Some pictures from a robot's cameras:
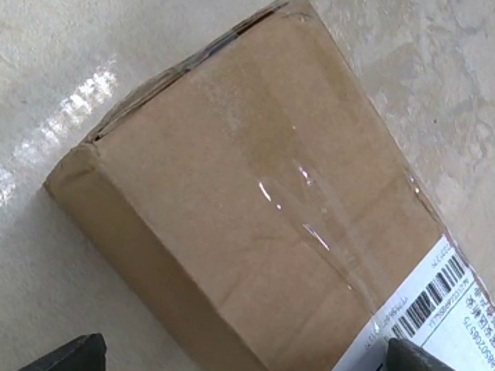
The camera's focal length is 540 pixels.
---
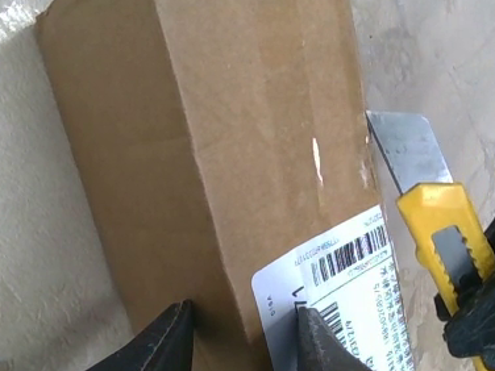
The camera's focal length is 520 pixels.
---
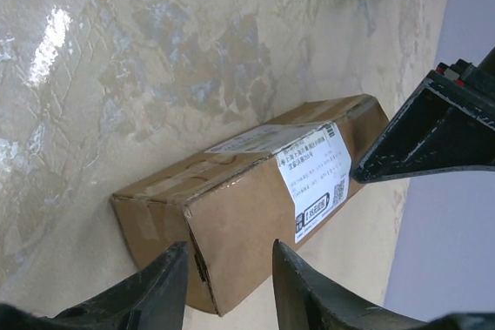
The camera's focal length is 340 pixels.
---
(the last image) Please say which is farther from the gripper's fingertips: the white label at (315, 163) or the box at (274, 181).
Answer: the white label
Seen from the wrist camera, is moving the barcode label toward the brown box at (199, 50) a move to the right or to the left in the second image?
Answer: left
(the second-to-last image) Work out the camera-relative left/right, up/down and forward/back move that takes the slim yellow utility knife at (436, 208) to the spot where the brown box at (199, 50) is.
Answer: left: 0.072 metres / up: 0.035 metres / back: 0.052 metres
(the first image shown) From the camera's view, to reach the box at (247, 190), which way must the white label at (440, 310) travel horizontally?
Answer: left
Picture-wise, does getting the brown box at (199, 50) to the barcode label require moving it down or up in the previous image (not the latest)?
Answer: down
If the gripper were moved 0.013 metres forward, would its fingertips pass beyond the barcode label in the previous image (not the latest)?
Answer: no
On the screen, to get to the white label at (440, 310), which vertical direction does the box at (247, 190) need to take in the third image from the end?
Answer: down
